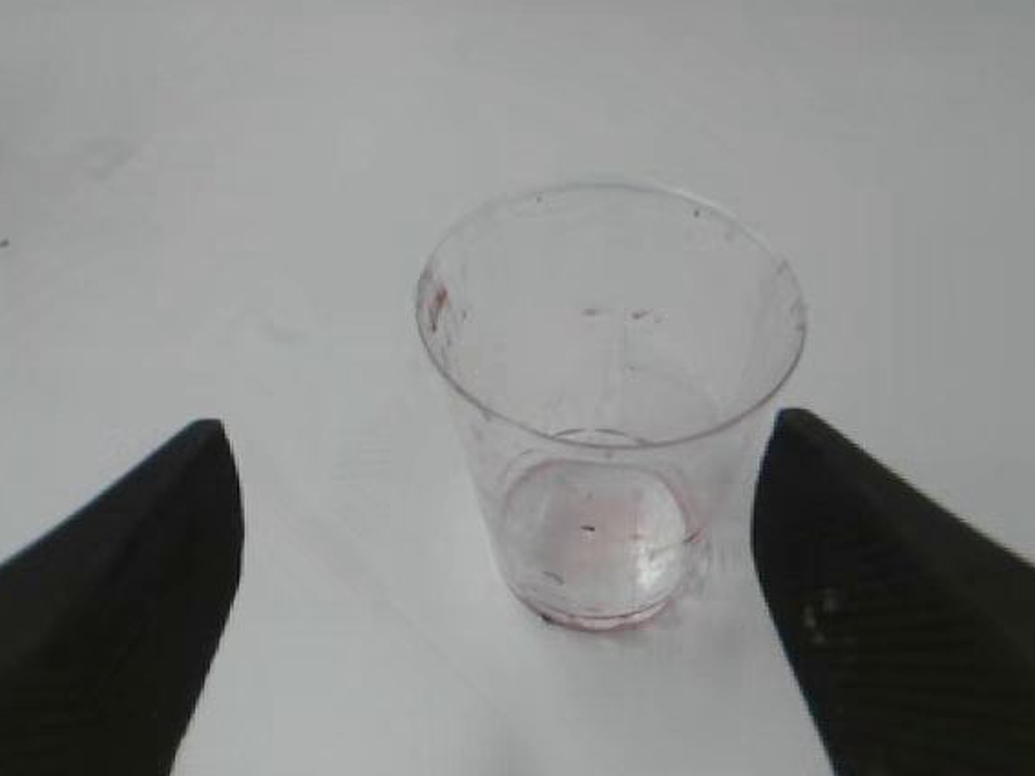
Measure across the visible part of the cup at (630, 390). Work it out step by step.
Actual size ≈ 6.5 cm
Opposite edges: (467, 446), (806, 331)
Size in pixels = √((806 - 467)² + (446 - 331)²) = 358 px
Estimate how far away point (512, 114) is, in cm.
36.3
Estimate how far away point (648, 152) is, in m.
0.34
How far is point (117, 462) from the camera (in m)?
0.25
